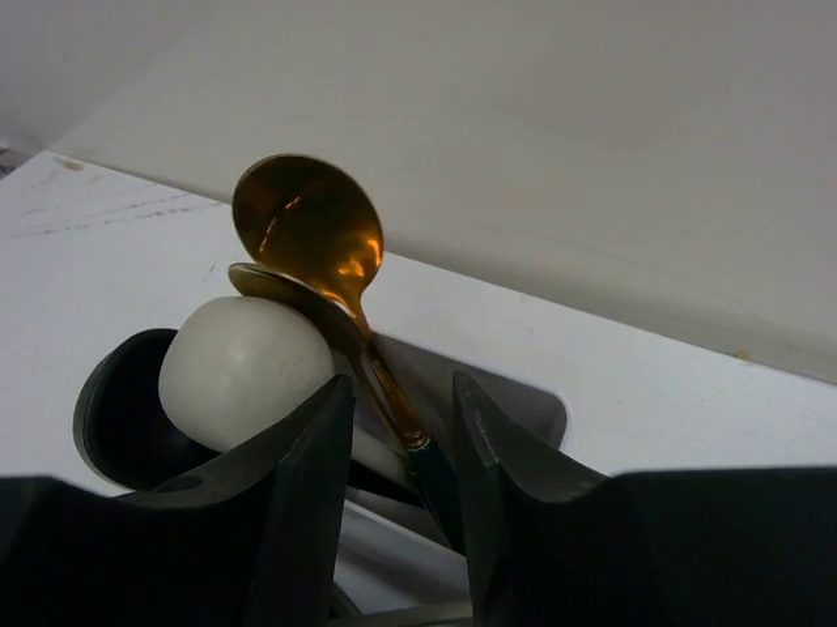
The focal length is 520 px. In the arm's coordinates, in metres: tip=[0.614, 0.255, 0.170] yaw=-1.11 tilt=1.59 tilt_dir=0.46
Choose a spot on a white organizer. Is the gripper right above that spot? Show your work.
White organizer: at (534, 392)
Going straight down, the gripper lands at: (410, 414)
Offset right in the picture ≈ 0.037 m
Offset up in the picture ≈ -0.004 m
Picture right, in the arm's axes = (cos(yaw), sin(yaw)) = (cos(-1.11), sin(-1.11)) = (0.445, -0.896)
Picture up, in the arm's axes = (-sin(yaw), cos(yaw)) = (0.896, 0.445)
Move = offset right × picture right + offset up × picture up = 0.037 × (0.445, -0.896) + (-0.004) × (0.896, 0.445) = (0.013, -0.035) m
Target = tip + move = (0.614, 0.255) + (0.013, -0.035) = (0.627, 0.220) m
Length of the move = √(0.013² + (-0.035)²) = 0.037 m
Lined up (within 0.02 m)? 0.037 ≥ 0.02, so no
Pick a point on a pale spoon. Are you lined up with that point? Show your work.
Pale spoon: at (242, 367)
Going straight down, the gripper lands at: (410, 414)
Offset right in the picture ≈ -0.038 m
Offset up in the picture ≈ -0.007 m, ignoring height (the point only appears above the landing spot because of the viewpoint)
Picture right, in the arm's axes = (cos(yaw), sin(yaw)) = (cos(-1.11), sin(-1.11)) = (0.445, -0.896)
Picture up, in the arm's axes = (-sin(yaw), cos(yaw)) = (0.896, 0.445)
Move = offset right × picture right + offset up × picture up = -0.038 × (0.445, -0.896) + (-0.007) × (0.896, 0.445) = (-0.023, 0.031) m
Target = tip + move = (0.614, 0.255) + (-0.023, 0.031) = (0.591, 0.286) m
Length of the move = √((-0.023)² + 0.031²) = 0.039 m
Lined up (within 0.02 m)? 0.039 ≥ 0.02, so no
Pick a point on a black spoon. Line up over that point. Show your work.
Black spoon: at (115, 412)
Going straight down, the gripper lands at: (410, 414)
Offset right in the picture ≈ -0.077 m
Offset up in the picture ≈ -0.011 m
Picture right, in the arm's axes = (cos(yaw), sin(yaw)) = (cos(-1.11), sin(-1.11)) = (0.445, -0.896)
Picture up, in the arm's axes = (-sin(yaw), cos(yaw)) = (0.896, 0.445)
Move = offset right × picture right + offset up × picture up = -0.077 × (0.445, -0.896) + (-0.011) × (0.896, 0.445) = (-0.044, 0.064) m
Target = tip + move = (0.614, 0.255) + (-0.044, 0.064) = (0.570, 0.319) m
Length of the move = √((-0.044)² + 0.064²) = 0.078 m
Lined up before moving (within 0.02 m)? 0.078 ≥ 0.02, so no
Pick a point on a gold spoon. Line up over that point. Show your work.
Gold spoon: at (311, 230)
Going straight down, the gripper lands at: (410, 414)
Offset right in the picture ≈ -0.022 m
Offset up in the picture ≈ 0.030 m
Picture right, in the arm's axes = (cos(yaw), sin(yaw)) = (cos(-1.11), sin(-1.11)) = (0.445, -0.896)
Picture up, in the arm's axes = (-sin(yaw), cos(yaw)) = (0.896, 0.445)
Move = offset right × picture right + offset up × picture up = -0.022 × (0.445, -0.896) + 0.030 × (0.896, 0.445) = (0.017, 0.033) m
Target = tip + move = (0.614, 0.255) + (0.017, 0.033) = (0.631, 0.288) m
Length of the move = √(0.017² + 0.033²) = 0.037 m
Lined up before moving (within 0.02 m)? 0.037 ≥ 0.02, so no
